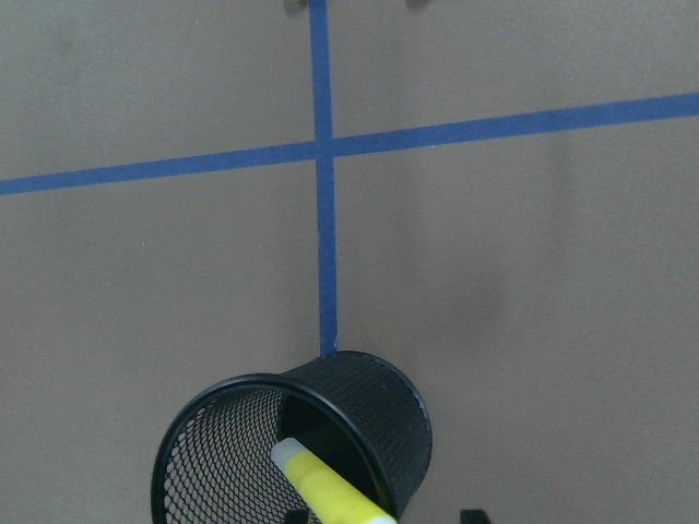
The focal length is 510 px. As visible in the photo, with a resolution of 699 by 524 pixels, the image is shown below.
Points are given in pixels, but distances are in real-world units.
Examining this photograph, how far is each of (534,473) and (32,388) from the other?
1.016 feet

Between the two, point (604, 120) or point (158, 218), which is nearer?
point (604, 120)

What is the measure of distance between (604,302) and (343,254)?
0.412 feet

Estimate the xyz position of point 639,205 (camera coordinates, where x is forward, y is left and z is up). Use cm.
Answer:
(22.3, -12.8, 2.6)

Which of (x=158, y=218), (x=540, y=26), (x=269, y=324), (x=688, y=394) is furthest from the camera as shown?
(x=158, y=218)

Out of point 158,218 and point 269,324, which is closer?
point 269,324

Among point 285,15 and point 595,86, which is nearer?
point 595,86

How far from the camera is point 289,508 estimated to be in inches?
9.79

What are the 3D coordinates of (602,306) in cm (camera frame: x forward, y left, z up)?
(22.6, -11.3, -1.9)

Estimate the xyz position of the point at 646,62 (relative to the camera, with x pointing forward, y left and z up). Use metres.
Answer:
(0.224, -0.131, 0.089)

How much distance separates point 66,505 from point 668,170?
0.386m

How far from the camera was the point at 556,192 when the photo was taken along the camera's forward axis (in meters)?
0.234

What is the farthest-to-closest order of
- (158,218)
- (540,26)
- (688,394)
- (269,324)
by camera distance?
1. (158,218)
2. (269,324)
3. (540,26)
4. (688,394)

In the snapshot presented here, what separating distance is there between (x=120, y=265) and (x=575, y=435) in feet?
0.876

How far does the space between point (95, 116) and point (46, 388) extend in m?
0.178

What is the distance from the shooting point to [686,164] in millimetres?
218

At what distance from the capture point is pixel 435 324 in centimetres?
25.0

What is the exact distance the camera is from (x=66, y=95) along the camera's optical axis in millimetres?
330

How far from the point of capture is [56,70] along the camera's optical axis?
1.096ft

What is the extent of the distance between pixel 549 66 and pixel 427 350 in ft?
0.482

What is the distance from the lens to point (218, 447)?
8.56 inches

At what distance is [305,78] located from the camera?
0.276m

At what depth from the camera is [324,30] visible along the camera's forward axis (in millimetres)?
273
